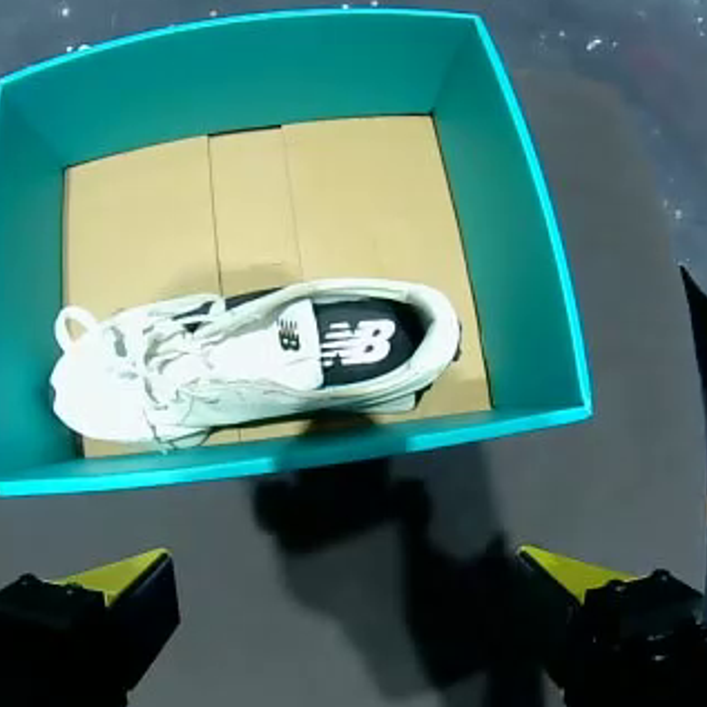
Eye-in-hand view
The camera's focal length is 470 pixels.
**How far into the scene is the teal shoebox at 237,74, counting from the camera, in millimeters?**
Roughly 303 millimeters.

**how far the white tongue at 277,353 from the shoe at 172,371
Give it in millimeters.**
Roughly 68 millimeters.

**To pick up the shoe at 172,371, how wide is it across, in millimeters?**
Roughly 74 millimeters.

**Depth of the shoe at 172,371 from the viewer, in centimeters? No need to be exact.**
Roughly 28 centimeters.

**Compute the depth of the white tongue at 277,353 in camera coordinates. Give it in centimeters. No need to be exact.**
Roughly 27 centimeters.

